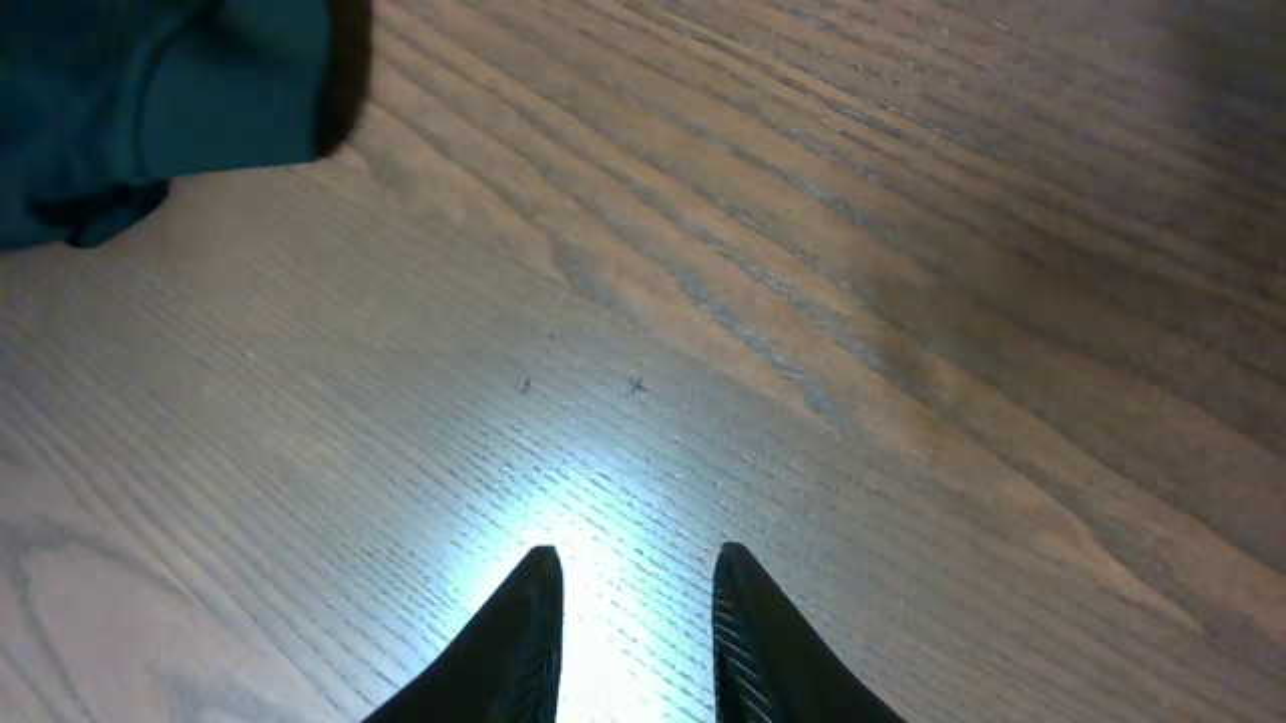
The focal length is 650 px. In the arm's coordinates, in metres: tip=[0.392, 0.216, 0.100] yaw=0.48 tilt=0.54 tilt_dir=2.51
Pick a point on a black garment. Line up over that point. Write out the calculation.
Black garment: pixel (163, 89)
Going straight down, the gripper lands at: (730, 491)
Gap right in the picture ≈ -0.203 m
Gap up in the picture ≈ 0.138 m
Picture right, in the arm's axes = (cos(yaw), sin(yaw)) = (cos(0.48), sin(0.48)) = (0.887, 0.462)
Picture up, in the arm's axes = (-sin(yaw), cos(yaw)) = (-0.462, 0.887)
Move = gap right × picture right + gap up × picture up = -0.203 × (0.887, 0.462) + 0.138 × (-0.462, 0.887) = (-0.244, 0.029) m
New position = tip + move = (0.392, 0.216) + (-0.244, 0.029) = (0.148, 0.245) m
Distance to move = √((-0.244)² + 0.029²) = 0.246 m
Lined up before the move (within 0.02 m)? 0.246 ≥ 0.02, so no
